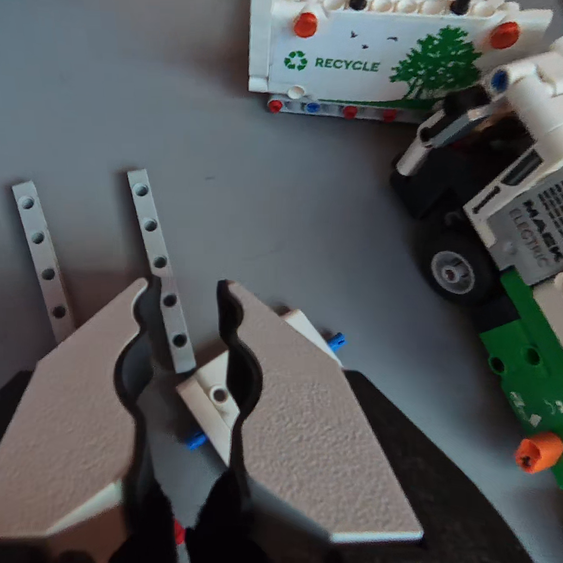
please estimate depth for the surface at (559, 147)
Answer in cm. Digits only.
13.1
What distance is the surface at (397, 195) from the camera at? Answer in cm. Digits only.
20.7
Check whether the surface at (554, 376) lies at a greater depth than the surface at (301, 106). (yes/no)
No
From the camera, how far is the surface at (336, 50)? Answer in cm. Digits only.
18.1
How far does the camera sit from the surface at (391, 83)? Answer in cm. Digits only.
19.4
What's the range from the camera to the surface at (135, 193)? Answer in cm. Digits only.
17.6
